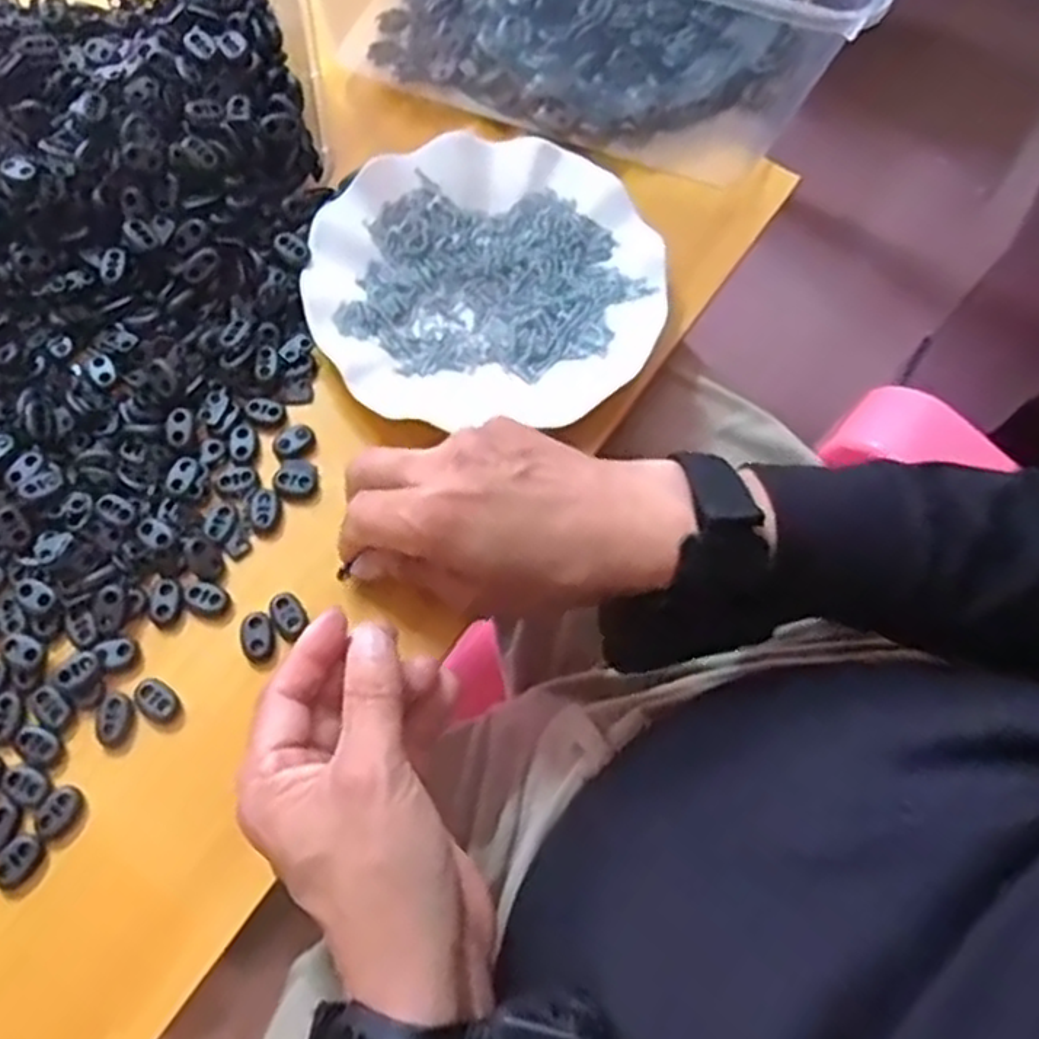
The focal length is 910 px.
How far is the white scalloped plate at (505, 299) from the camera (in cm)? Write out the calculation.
Edge pixels: (298, 280), (666, 280)
Physical span ~ 19.7 cm
Apparent span = 666 - 298 = 368 px
Depth = focal length * physical span / apparent span = 910 * 19.7 / 368 = 48.7 cm
